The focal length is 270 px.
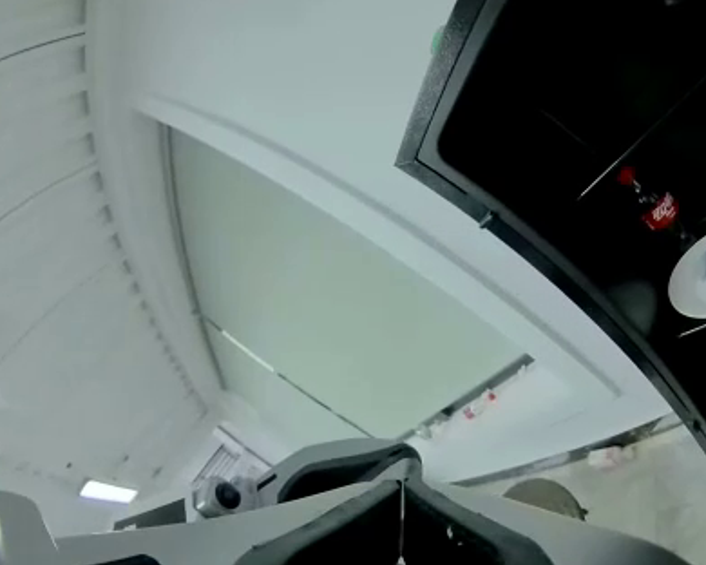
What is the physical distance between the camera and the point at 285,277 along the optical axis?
136.4cm

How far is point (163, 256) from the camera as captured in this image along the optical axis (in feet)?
6.230

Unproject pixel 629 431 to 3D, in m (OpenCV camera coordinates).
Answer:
(0.909, 0.446, 0.532)

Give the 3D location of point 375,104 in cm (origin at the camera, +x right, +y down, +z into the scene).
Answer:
(3.9, -40.8, 60.2)

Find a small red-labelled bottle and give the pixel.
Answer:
(647, 201)

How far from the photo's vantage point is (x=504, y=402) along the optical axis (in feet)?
3.092

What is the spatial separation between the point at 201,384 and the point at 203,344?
2.580 feet

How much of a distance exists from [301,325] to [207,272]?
830 mm

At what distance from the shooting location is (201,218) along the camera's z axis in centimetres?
152.2

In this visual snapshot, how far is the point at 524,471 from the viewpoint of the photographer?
92.2 centimetres

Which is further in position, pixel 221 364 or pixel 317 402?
pixel 221 364

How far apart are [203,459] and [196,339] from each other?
8.486ft

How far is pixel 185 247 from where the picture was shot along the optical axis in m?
1.837

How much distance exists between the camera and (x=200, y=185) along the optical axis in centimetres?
138.2

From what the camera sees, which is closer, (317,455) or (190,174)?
(317,455)

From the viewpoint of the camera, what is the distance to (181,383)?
9.681 feet

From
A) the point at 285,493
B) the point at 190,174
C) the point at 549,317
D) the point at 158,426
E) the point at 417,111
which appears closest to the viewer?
the point at 285,493

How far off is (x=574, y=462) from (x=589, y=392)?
0.472m
